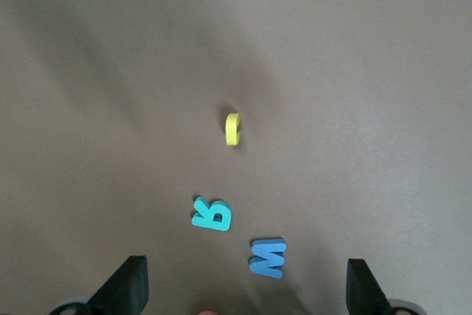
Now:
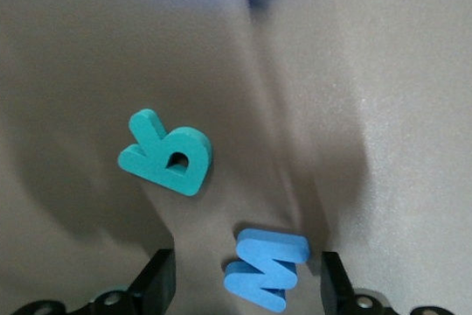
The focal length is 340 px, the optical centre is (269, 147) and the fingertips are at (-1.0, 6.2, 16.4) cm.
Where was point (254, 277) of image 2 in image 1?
[263, 263]
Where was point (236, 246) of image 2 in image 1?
[251, 249]
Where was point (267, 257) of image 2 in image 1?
[267, 251]
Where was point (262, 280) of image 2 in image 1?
[267, 263]
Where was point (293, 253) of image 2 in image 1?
[280, 247]
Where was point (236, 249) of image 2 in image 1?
[252, 251]
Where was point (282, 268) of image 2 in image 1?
[275, 255]
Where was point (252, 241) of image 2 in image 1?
[258, 245]
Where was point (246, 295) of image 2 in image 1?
[261, 272]
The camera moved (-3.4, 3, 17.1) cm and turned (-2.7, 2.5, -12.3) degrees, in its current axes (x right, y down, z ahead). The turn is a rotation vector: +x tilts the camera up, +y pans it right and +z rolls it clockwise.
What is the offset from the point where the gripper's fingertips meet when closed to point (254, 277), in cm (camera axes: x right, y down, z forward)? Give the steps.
In image 1: (263, 263)
Lens distortion: small
Corrected for the turn = (263, 263) rotated by (2.7, -2.5, 12.3) degrees = (226, 240)
Disparity in y = 240 − 277 = -37 px
Pixels from centre = 240 − 147 = 93 px
Depth = (focal length × move down − pixels from centre × move ahead) ÷ disparity = (340 × 3 − 93 × 17.1) ÷ (-37) = (1020 − 1590.3) ÷ (-37) = -570.3 ÷ (-37) = 15.4 cm
Right of the camera = (x − centre x) × depth ÷ focal length = (254 − 269) × 15.4 ÷ 340 = -0.7 cm
Down from the camera = (y − centre y) × depth ÷ focal length = (277 − 147) × 15.4 ÷ 340 = 5.9 cm
Offset = (right, down, depth) − fingertips = (-0.7, 5.9, 15.4) − (-1.0, 6.2, 16.4) = (0.3, -0.3, -1.0) cm
Between the fingers? yes
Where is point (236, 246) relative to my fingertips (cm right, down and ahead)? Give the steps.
In image 1: (251, 249)
Lens distortion: small
Corrected for the turn = (251, 249) rotated by (2.7, -2.5, 12.3) degrees = (217, 225)
Disparity in y = 225 − 246 = -21 px
Pixels from centre = 225 − 147 = 78 px
Depth = (focal length × move down − pixels from centre × move ahead) ÷ disparity = (340 × 3 − 78 × 17.1) ÷ (-21) = (1020 − 1333.8) ÷ (-21) = -313.8 ÷ (-21) = 14.9 cm
Right of the camera = (x − centre x) × depth ÷ focal length = (236 − 269) × 14.9 ÷ 340 = -1.4 cm
Down from the camera = (y − centre y) × depth ÷ focal length = (246 − 147) × 14.9 ÷ 340 = 4.3 cm
Offset = (right, down, depth) − fingertips = (-1.4, 4.3, 14.9) − (-1.0, 6.2, 16.4) = (-0.4, -1.9, -1.5) cm
Between the fingers? no
